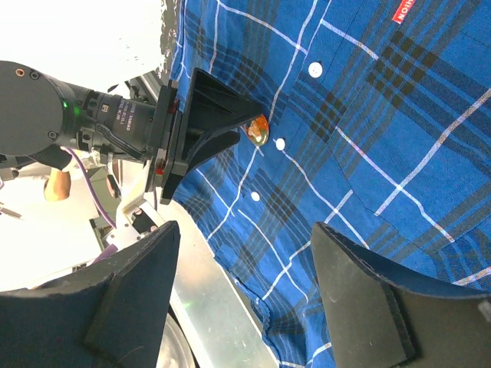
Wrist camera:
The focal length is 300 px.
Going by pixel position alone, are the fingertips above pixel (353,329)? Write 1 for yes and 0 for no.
1
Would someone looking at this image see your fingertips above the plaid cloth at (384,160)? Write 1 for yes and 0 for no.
0
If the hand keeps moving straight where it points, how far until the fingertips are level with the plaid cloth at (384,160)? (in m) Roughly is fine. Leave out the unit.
0.08
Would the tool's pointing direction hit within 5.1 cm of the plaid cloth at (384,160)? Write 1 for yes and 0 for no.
0
